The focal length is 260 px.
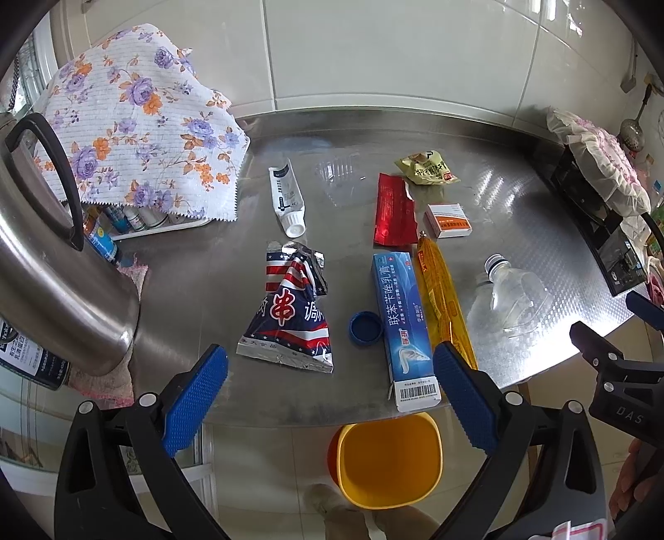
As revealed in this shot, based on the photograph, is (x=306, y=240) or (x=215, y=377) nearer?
(x=215, y=377)

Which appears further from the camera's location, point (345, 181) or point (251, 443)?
point (251, 443)

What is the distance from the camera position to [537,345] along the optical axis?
0.219m

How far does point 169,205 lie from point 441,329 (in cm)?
35.8

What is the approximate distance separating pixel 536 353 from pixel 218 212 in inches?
17.29

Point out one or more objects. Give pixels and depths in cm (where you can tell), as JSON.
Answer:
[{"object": "blue toothpaste box", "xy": [400, 324], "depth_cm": 21.7}, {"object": "floral cloth", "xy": [137, 145], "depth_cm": 25.1}, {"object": "steel kettle", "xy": [50, 266]}]

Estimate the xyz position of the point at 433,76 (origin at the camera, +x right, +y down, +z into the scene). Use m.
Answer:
(0.213, -0.404, 0.378)

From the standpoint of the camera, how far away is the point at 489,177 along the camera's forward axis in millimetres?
393

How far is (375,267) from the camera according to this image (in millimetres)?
255

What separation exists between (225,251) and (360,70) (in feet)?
1.367

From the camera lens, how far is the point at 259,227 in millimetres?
320

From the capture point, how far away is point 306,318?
20.1 cm

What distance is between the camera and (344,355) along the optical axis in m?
0.230

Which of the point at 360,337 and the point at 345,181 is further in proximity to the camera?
the point at 345,181

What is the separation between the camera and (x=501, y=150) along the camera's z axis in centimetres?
46.7

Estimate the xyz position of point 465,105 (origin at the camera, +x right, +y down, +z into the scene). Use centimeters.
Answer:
(30.5, -37.8, 42.7)

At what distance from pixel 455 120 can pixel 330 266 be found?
474mm

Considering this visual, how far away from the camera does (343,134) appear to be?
18.24 inches
